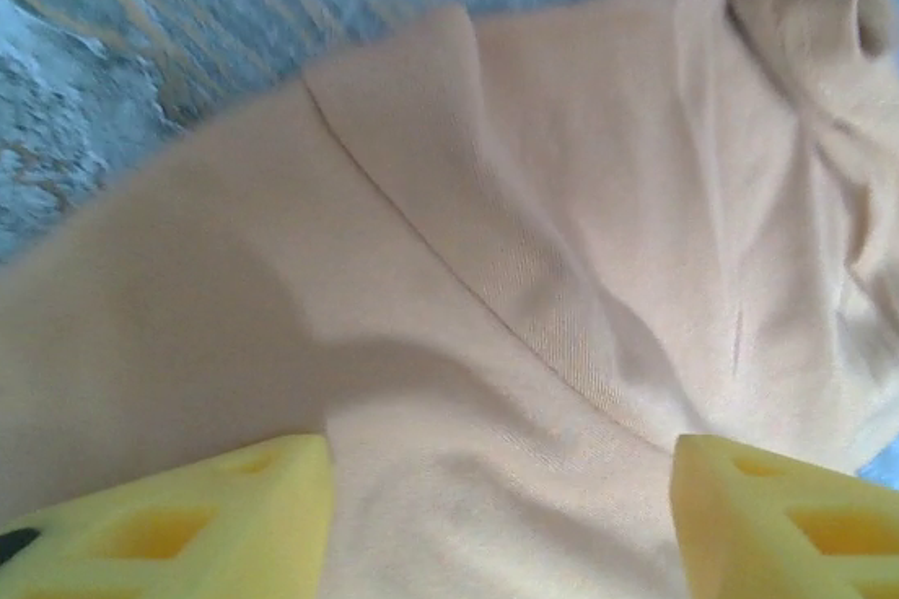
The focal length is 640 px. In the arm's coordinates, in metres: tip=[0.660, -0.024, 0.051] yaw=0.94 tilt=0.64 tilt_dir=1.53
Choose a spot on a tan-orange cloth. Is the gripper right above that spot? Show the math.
Tan-orange cloth: at (504, 253)
Spot straight below the gripper: (438, 421)
Gap right in the picture ≈ 0.013 m
Gap up in the picture ≈ 0.029 m
Picture right, in the arm's axes = (cos(yaw), sin(yaw)) = (cos(0.94), sin(0.94)) = (0.590, 0.808)
Picture up, in the arm's axes = (-sin(yaw), cos(yaw)) = (-0.808, 0.590)
Move = gap right * picture right + gap up * picture up = 0.013 * (0.590, 0.808) + 0.029 * (-0.808, 0.590) = (-0.016, 0.028) m
New position = tip + move = (0.660, -0.024) + (-0.016, 0.028) = (0.644, 0.004) m
Distance to move = sqrt((-0.016)^2 + 0.028^2) = 0.032 m
Lined up (within 0.02 m)? 0.032 >= 0.02, so no
